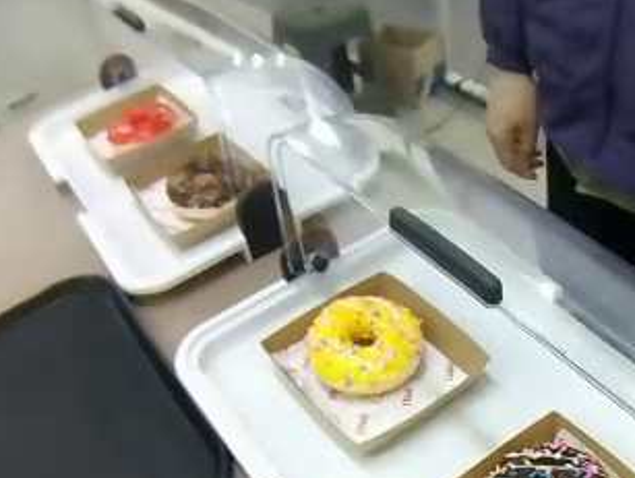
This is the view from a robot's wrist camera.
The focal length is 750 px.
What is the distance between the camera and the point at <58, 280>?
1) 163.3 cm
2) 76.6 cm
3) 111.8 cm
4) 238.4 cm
2)
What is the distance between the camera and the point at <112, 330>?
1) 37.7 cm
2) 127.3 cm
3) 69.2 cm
3)
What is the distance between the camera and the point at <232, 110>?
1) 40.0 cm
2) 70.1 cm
2)
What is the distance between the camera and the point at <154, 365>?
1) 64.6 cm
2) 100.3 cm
1)
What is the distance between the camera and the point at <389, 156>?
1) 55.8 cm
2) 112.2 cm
1)
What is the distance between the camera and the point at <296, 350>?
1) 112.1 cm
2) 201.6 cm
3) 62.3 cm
3)
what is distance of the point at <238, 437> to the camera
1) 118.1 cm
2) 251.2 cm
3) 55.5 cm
3)
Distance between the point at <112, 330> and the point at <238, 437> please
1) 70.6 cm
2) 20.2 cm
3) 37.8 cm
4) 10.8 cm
2)
